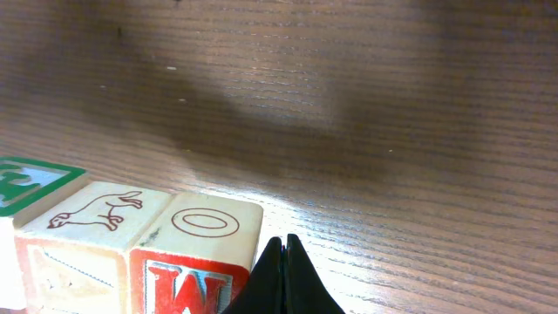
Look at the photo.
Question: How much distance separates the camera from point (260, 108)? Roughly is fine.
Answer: Roughly 0.14 m.

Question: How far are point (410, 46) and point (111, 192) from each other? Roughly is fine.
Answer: Roughly 0.14 m.

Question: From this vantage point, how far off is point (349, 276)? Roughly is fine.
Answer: Roughly 0.13 m.

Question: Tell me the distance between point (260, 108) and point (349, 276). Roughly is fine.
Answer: Roughly 0.09 m.

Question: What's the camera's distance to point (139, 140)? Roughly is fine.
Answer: Roughly 0.15 m.

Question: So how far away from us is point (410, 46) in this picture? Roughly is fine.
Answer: Roughly 0.12 m.

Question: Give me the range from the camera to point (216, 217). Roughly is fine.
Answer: Roughly 0.09 m.

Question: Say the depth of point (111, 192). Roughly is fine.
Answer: Roughly 0.10 m.

